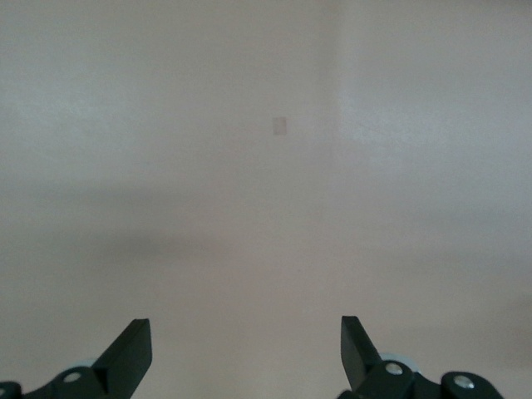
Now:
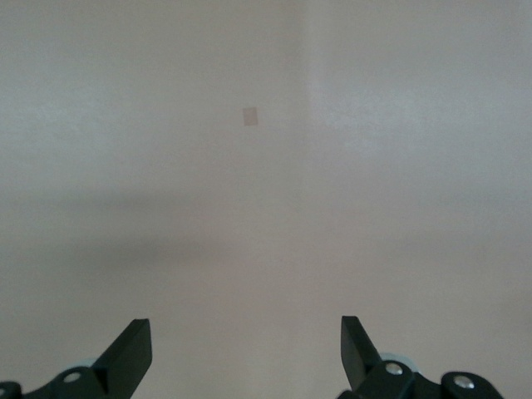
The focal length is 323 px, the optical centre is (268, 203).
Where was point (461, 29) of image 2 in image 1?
[494, 54]
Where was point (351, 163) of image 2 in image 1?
[375, 178]
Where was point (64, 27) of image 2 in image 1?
[103, 26]
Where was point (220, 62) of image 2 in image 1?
[254, 71]
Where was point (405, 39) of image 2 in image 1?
[437, 60]
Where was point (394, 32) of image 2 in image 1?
[427, 52]
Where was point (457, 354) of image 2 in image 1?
hidden
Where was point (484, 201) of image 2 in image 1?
[504, 225]
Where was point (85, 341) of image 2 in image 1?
[97, 338]
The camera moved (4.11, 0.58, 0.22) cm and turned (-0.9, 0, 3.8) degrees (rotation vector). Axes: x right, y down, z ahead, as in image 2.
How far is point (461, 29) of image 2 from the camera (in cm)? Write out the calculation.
Same point in image 1: (494, 54)
Lens distortion: small
With the camera's turn undone = (494, 54) rotated by (0.9, 0, -3.8) degrees = (485, 33)
Disparity in x = 485 - 461 = 24 px
Pixels from centre = 485 - 268 = 217 px
Depth = (focal length * move right - pixels from centre * move ahead) / disparity = (323 * 4.11 - 217 * 0.22) / 24 = (1327.53 - 47.74) / 24 = 1279.79 / 24 = 53.3 cm
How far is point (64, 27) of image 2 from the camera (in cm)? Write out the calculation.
Same point in image 1: (103, 26)
Lens distortion: small
With the camera's turn undone = (103, 26) rotated by (0.9, 0, -3.8) degrees = (90, 31)
Disparity in x = 90 - 64 = 26 px
Pixels from centre = 90 - 268 = -178 px
Depth = (focal length * move right - pixels from centre * move ahead) / disparity = (323 * 4.11 - (-178) * 0.22) / 26 = (1327.53 - (-39.16)) / 26 = 1366.69 / 26 = 52.6 cm
